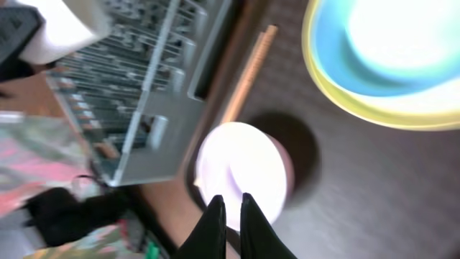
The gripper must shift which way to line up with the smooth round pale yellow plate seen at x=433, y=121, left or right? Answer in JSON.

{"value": "right"}

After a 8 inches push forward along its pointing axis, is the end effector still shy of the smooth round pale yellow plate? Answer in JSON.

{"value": false}

